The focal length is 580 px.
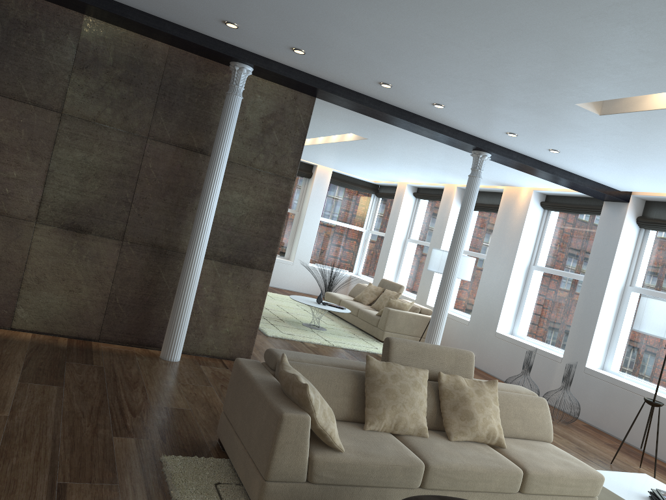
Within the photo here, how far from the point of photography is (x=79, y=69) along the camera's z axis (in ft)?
16.9

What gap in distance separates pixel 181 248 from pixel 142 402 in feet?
6.07

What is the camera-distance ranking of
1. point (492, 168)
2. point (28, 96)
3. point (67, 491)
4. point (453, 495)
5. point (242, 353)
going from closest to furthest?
1. point (67, 491)
2. point (453, 495)
3. point (28, 96)
4. point (242, 353)
5. point (492, 168)

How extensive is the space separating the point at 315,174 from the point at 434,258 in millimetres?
5232

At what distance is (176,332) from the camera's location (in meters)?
5.50

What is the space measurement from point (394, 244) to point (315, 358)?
29.3 feet

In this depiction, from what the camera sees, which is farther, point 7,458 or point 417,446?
point 417,446

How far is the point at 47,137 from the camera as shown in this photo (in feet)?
16.8

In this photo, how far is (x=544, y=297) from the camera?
892 centimetres

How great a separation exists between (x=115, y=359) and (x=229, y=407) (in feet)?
6.12

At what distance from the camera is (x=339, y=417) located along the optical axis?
3749mm

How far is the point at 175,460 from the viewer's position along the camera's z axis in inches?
136

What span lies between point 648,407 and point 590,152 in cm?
313

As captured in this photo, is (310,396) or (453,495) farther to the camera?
(453,495)

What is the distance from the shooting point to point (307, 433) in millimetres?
3094

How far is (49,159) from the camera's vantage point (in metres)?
5.16

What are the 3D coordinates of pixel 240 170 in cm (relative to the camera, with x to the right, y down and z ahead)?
(-93, -81, 586)

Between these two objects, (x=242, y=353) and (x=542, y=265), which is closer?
(x=242, y=353)

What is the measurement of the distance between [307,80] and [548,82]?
7.65 ft

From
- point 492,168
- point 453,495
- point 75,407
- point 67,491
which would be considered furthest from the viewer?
point 492,168

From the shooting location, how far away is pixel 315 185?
13465 mm

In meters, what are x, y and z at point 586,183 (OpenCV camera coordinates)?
(3.15, -0.82, 7.18)

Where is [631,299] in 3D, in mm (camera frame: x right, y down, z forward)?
(3914, 653, 7570)
